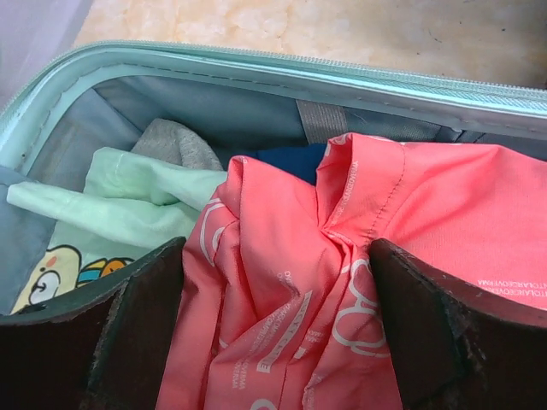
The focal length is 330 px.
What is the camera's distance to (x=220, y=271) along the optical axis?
11.6cm

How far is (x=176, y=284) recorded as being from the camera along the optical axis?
0.132 meters

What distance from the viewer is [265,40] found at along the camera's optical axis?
307 millimetres

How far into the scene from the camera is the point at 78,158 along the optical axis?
0.191m

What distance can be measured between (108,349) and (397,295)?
0.284 feet

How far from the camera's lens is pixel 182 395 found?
0.114 metres

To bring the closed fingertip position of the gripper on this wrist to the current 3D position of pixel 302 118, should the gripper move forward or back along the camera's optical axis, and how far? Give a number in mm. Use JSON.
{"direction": "forward", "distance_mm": 27}

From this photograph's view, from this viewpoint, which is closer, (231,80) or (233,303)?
(233,303)

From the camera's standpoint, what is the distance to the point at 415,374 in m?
0.099

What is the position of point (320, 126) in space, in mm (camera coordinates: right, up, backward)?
(23, 42, -177)

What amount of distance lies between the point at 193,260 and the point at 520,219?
11.9 centimetres

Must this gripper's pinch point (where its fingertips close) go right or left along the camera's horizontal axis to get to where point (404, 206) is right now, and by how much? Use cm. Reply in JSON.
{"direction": "right", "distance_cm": 4.6}

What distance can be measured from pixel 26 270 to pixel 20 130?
7.2 centimetres

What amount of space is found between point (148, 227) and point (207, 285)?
0.043 m

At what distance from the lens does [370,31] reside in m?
0.298

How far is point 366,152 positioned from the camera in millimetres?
116

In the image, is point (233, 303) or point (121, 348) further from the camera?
point (233, 303)

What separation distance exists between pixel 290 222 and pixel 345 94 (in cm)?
7.6

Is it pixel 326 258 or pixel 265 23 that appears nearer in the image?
pixel 326 258

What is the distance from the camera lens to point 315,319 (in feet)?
0.355

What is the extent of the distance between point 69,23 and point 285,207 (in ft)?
1.213

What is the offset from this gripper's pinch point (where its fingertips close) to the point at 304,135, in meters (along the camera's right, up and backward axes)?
(0.014, 0.058, -0.038)

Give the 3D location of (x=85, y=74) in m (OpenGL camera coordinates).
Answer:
(-0.101, 0.068, -0.173)

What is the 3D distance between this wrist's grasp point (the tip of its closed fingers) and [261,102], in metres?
0.077

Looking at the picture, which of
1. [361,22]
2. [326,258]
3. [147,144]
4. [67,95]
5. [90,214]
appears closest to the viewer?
[326,258]

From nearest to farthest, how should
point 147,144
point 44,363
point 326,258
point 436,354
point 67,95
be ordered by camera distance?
1. point 44,363
2. point 436,354
3. point 326,258
4. point 67,95
5. point 147,144

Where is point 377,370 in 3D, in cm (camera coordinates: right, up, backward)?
(3.3, -5.5, -11.1)
